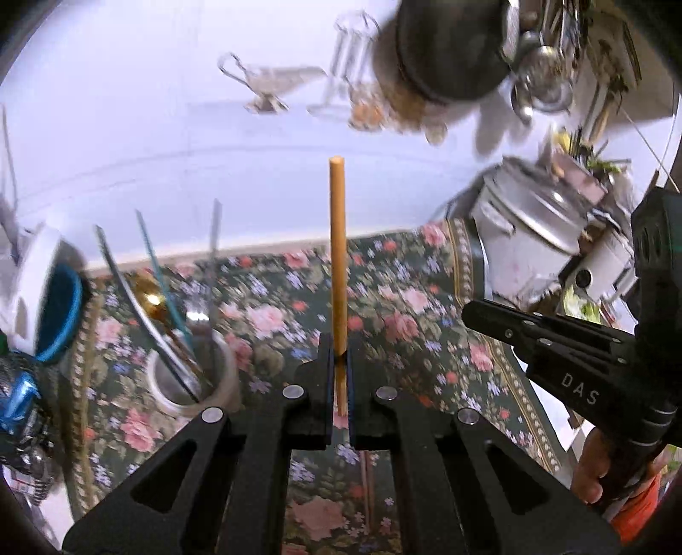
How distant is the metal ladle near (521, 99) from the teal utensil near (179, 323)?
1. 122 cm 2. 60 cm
2
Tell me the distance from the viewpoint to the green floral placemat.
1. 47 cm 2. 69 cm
1
